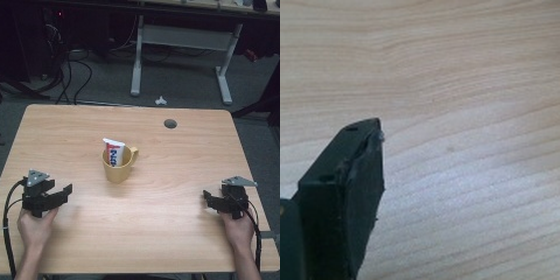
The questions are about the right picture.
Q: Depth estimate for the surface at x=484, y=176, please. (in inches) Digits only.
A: 6.4
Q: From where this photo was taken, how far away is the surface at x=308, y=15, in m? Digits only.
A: 0.204
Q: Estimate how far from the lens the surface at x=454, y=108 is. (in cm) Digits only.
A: 18.1
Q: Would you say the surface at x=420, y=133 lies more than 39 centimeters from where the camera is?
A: no
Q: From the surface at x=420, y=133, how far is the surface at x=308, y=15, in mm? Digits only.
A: 98
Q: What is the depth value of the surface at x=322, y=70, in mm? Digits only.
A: 184
